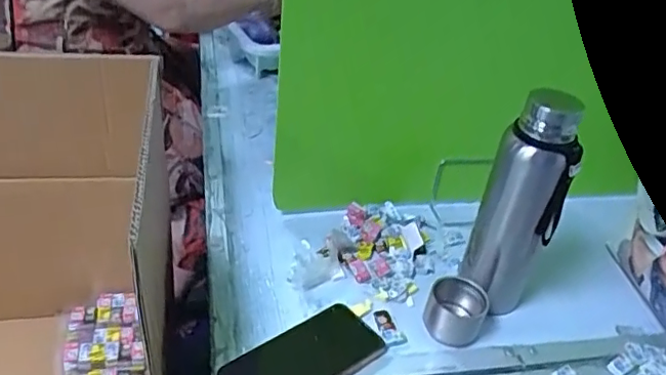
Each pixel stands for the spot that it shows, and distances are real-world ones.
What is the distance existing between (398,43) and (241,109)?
0.927 feet

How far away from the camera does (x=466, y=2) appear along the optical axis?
0.93m

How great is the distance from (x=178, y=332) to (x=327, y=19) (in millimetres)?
820

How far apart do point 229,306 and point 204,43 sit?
0.62 m

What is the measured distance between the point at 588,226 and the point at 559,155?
1.056 feet

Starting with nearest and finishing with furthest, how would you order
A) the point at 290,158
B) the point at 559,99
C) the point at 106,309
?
1. the point at 559,99
2. the point at 106,309
3. the point at 290,158

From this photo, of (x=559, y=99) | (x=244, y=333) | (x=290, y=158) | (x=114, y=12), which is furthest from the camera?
(x=290, y=158)

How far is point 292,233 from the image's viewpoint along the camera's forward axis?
76.4 cm

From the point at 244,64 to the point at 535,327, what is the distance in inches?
28.77

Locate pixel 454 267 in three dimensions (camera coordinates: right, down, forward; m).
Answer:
(0.153, 0.101, 0.753)

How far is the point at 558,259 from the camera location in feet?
2.59

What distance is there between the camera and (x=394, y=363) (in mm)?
628

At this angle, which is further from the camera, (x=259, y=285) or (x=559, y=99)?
(x=259, y=285)

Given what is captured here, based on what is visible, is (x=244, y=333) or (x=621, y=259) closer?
(x=244, y=333)

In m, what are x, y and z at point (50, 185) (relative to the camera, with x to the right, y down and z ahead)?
(-0.362, -0.002, 0.767)

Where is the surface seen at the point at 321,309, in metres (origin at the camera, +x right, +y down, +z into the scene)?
(-0.013, 0.138, 0.672)

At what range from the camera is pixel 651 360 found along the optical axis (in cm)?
65.2

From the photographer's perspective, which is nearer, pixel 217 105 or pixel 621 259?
pixel 621 259

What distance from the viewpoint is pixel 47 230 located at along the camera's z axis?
31.99 inches

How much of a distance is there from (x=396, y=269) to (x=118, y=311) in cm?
40.2

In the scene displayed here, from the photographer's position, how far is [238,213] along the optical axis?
2.647ft

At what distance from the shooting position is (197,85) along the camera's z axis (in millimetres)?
1194

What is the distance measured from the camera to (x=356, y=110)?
1.02 metres
